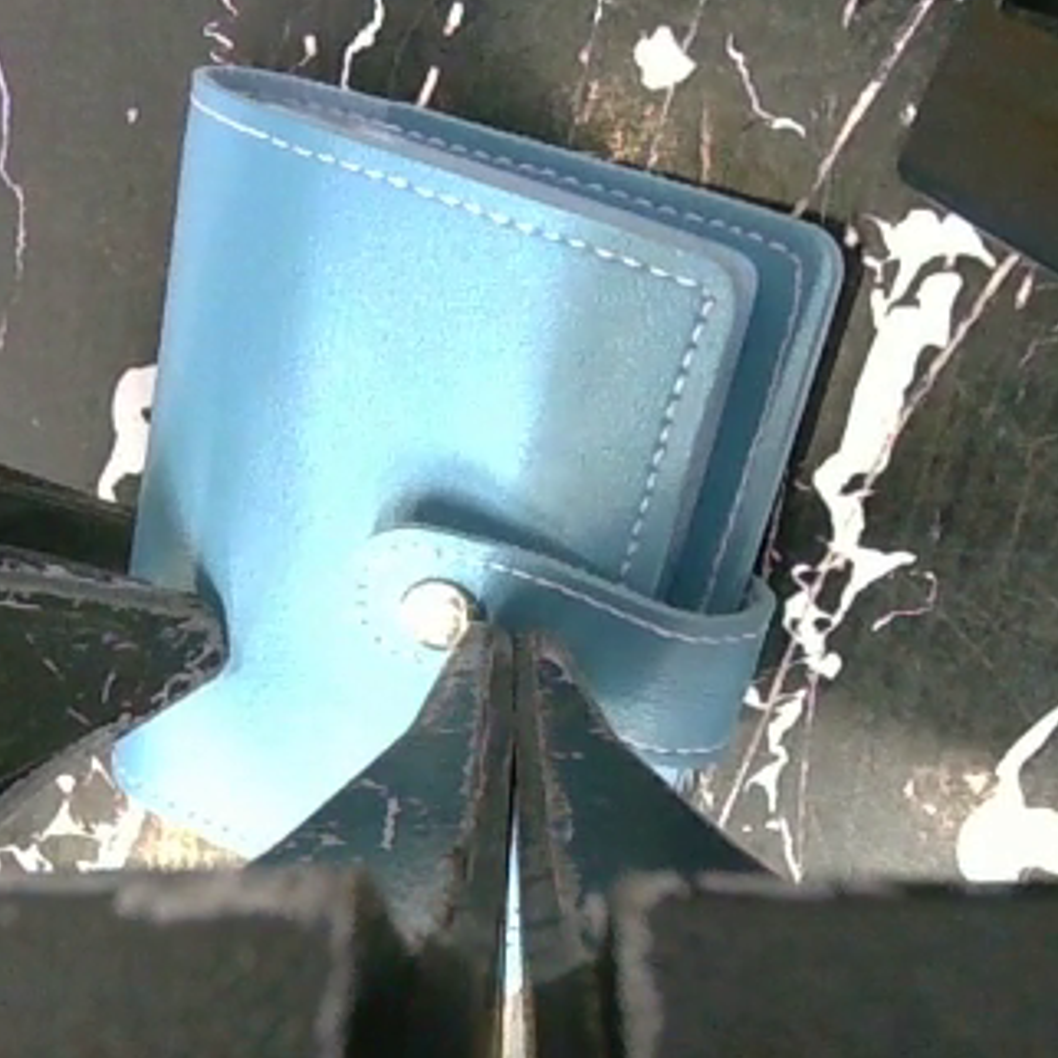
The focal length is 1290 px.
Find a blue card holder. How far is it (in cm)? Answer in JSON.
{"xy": [487, 372], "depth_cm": 14.3}
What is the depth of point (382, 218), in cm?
14.3
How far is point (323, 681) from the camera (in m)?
0.17
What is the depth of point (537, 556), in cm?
14.5
